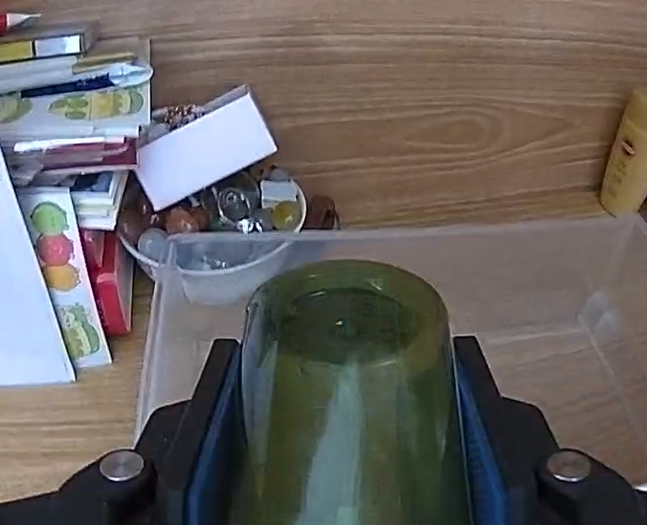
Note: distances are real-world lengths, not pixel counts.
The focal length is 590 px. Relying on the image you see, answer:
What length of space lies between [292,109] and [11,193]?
0.20 meters

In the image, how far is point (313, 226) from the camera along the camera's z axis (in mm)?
388

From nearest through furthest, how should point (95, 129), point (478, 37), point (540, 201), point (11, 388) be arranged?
point (95, 129) < point (11, 388) < point (478, 37) < point (540, 201)

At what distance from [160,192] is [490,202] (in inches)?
10.34

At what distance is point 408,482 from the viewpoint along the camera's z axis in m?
0.08

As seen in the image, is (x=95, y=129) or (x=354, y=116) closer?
(x=95, y=129)

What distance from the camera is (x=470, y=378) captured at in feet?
0.34

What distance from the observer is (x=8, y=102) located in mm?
234

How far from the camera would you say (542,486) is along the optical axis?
76 mm

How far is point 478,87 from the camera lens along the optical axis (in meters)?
0.38

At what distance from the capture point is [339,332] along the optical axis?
0.10 m

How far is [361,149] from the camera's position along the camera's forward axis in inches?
15.46

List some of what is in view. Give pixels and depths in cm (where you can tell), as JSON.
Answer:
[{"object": "clear box", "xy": [627, 296]}, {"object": "green bottle", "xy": [346, 421], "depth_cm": 8.6}]

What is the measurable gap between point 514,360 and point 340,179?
0.17m

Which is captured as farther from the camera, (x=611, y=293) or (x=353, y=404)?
(x=611, y=293)

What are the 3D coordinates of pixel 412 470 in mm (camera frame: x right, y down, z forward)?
(13, 32, 84)

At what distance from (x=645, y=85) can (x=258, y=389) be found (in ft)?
1.46

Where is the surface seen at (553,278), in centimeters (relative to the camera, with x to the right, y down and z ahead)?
(13.2, 1.1, 32.1)
